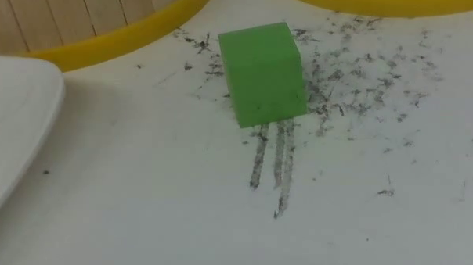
How wide is the green cube where the fingers would close on it? Use centimetres. Answer in a sentence. A gripper closing on the green cube needs an opening of about 3.6 cm.
